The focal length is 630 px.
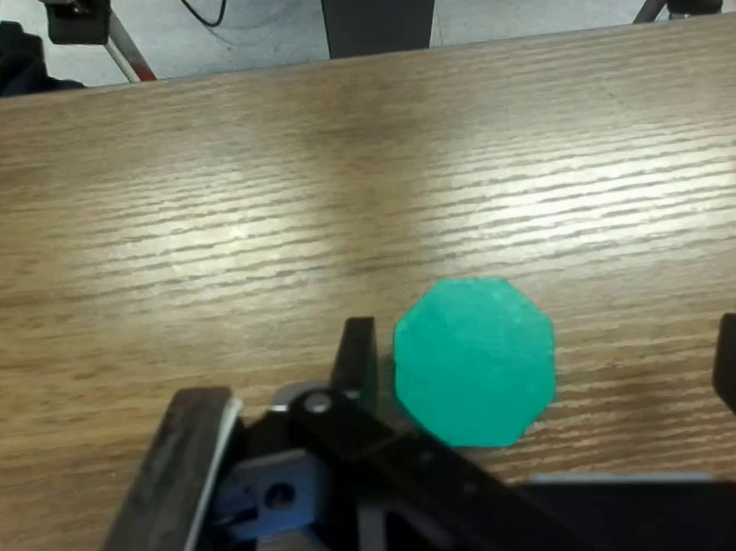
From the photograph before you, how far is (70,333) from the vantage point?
18.7 cm

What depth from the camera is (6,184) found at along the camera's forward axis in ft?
0.649

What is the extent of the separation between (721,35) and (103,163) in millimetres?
205

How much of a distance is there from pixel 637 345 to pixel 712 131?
77mm

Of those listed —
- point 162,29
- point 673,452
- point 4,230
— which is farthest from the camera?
point 162,29

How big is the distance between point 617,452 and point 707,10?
20.1 centimetres

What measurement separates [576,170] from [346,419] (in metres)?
0.123

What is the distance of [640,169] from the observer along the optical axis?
19.3 centimetres

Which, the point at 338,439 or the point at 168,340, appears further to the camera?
the point at 168,340

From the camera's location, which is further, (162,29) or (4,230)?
(162,29)

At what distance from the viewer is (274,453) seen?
113 mm

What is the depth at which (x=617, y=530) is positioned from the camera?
8.3 centimetres

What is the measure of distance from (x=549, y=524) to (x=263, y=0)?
3.417 feet

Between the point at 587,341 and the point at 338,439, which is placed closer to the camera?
the point at 338,439

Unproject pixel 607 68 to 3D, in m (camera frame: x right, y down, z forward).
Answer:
(0.080, -0.069, 0.202)

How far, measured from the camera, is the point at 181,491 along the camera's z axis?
96 mm

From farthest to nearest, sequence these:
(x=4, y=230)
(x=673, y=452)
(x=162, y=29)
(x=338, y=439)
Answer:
(x=162, y=29), (x=4, y=230), (x=673, y=452), (x=338, y=439)

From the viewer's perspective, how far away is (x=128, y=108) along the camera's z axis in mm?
202

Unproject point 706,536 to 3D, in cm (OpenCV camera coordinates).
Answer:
(4.5, 3.5, 8.0)

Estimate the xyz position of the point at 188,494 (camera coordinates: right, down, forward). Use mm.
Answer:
(-26, 32, 95)

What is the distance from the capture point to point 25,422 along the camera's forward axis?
182mm

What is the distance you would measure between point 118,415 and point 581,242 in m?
0.142

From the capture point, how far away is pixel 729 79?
0.199 m
